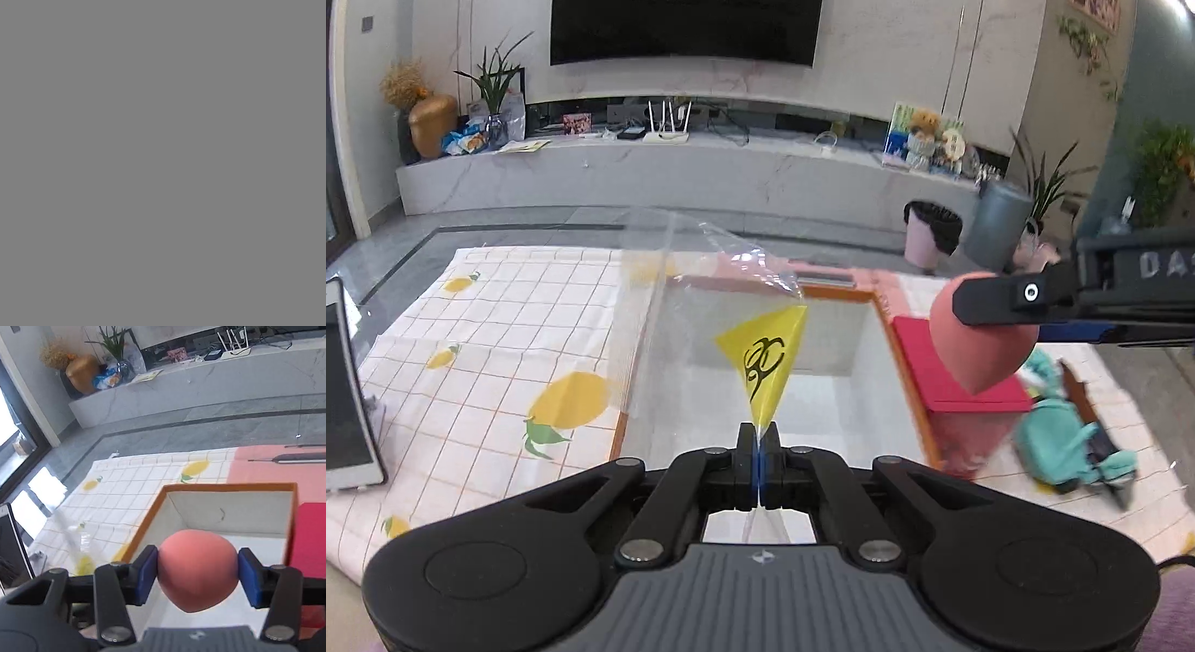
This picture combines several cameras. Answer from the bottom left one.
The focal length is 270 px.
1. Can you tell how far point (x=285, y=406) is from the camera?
Roughly 147.8cm
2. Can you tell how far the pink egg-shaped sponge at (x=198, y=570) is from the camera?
Roughly 11.9cm
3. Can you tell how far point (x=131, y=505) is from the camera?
Roughly 64.8cm
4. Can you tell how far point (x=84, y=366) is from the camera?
Roughly 219.1cm
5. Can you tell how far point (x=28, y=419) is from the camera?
Roughly 250.6cm
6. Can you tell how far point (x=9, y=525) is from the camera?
Roughly 54.0cm
